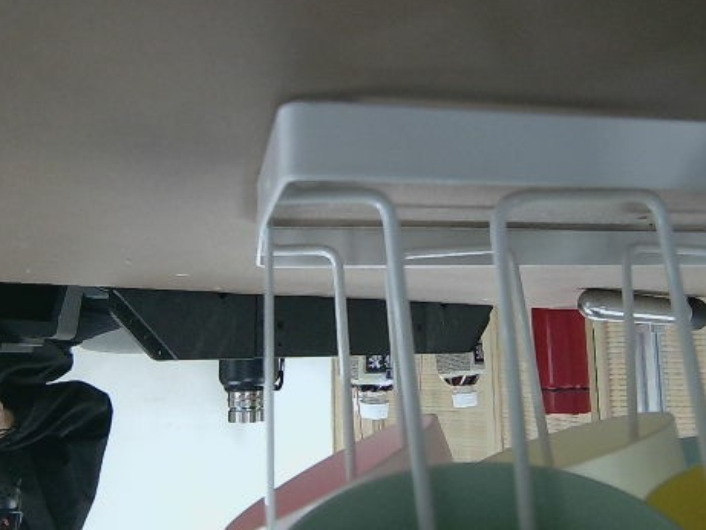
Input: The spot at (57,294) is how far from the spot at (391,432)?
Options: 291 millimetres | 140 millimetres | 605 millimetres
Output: 291 millimetres
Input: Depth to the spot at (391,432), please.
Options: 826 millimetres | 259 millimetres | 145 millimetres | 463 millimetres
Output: 259 millimetres
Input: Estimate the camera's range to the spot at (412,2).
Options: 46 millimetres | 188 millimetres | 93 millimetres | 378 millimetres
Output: 93 millimetres
